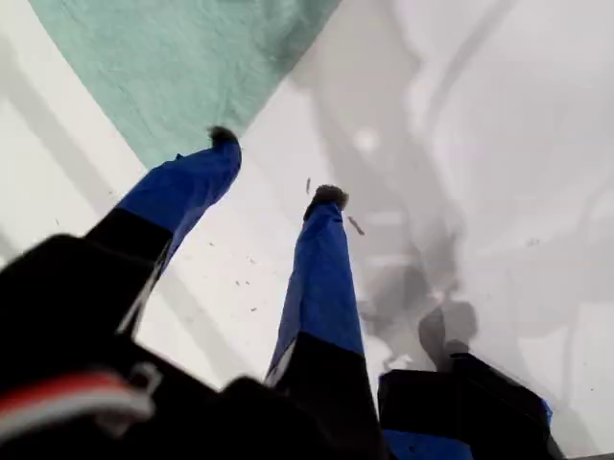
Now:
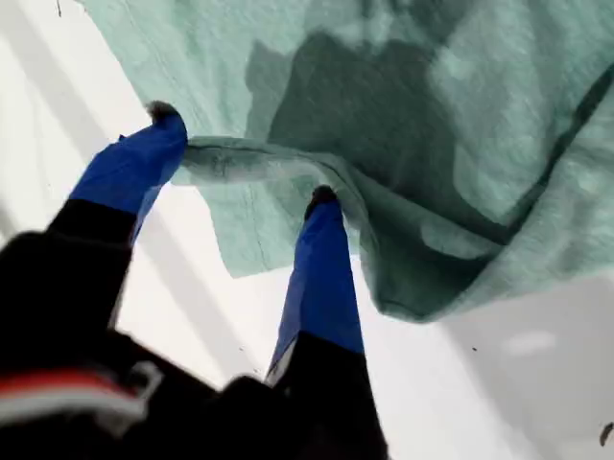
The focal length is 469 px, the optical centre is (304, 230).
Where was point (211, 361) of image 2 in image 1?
[87, 192]
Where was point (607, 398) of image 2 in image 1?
[326, 131]
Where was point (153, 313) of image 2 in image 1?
[34, 160]
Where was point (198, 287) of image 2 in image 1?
[68, 123]
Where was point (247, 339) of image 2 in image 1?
[112, 161]
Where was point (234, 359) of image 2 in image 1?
[104, 184]
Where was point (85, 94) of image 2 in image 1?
out of view
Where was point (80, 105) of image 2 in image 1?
out of view
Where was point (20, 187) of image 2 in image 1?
out of view
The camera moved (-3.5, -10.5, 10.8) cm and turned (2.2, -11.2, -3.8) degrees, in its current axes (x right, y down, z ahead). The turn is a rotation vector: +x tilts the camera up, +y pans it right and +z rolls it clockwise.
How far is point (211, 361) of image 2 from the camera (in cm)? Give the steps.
Same point in image 1: (87, 192)
Lens distortion: small
With the camera's turn undone = (87, 192) rotated by (-2.2, 11.2, 3.8) degrees = (193, 202)
Shift in y = 202 − 361 = -159 px
Pixels from centre = 202 − 230 = -28 px
Depth = (focal length × move down − pixels from centre × move ahead) / shift = (469 × (-10.5) − (-28) × 10.8) / (-159) = (-4924.5 − (-302.4)) / (-159) = -4622.1 / (-159) = 29.1 cm
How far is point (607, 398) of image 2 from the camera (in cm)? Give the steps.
Same point in image 1: (326, 131)
Lens distortion: small
With the camera's turn undone = (326, 131) rotated by (-2.2, 11.2, 3.8) degrees = (426, 152)
Shift in y = 152 − 398 = -246 px
Pixels from centre = 152 − 230 = -78 px
Depth = (focal length × move down − pixels from centre × move ahead) / shift = (469 × (-10.5) − (-78) × 10.8) / (-246) = (-4924.5 − (-842.4)) / (-246) = -4082.1 / (-246) = 16.6 cm
